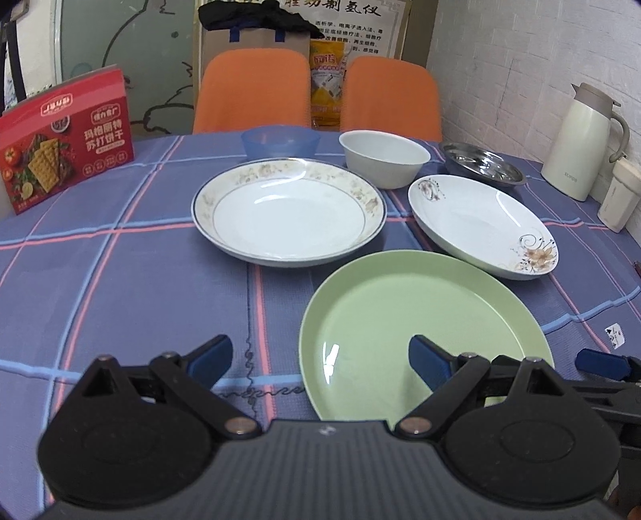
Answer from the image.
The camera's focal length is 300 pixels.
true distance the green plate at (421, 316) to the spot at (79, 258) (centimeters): 31.0
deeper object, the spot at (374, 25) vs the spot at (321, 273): spot at (374, 25)
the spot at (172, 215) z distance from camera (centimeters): 27.0
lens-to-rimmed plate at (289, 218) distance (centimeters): 28.0
